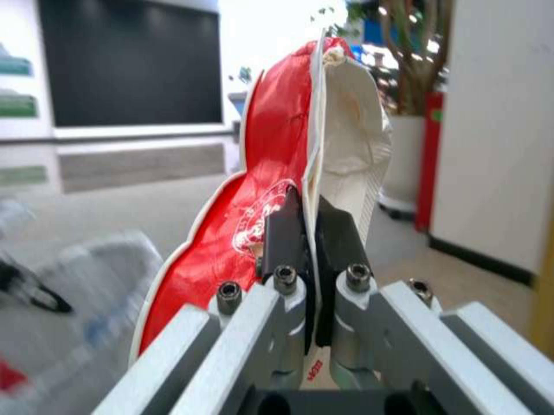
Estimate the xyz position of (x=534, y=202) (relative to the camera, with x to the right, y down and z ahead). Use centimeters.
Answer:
(97.2, -1.9, 105.4)

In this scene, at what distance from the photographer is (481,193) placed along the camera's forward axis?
3.938ft

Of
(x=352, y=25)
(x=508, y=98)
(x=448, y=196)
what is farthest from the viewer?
(x=352, y=25)

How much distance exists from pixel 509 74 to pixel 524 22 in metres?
0.138

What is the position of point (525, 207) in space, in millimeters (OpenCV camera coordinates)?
(959, -3, 1078)

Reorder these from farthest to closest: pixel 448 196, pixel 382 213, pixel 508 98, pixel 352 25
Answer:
pixel 352 25, pixel 382 213, pixel 448 196, pixel 508 98

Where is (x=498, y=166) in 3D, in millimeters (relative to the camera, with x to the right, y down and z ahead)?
(909, -130, 1144)

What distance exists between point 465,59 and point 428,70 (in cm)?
53.4

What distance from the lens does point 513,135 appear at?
1097 mm

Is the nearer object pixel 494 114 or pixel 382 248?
pixel 494 114

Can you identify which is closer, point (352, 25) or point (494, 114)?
point (494, 114)

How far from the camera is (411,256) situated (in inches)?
52.81

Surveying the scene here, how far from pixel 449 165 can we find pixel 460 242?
0.901 feet

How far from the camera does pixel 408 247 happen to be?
143.7 centimetres

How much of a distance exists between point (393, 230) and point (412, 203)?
209 mm

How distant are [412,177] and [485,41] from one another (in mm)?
661

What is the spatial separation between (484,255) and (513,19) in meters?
0.709

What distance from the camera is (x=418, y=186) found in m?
1.695

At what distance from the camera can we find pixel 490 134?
1162 mm

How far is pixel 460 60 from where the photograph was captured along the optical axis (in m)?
1.242

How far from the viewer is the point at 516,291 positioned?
107.1 cm

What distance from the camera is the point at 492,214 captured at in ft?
3.841
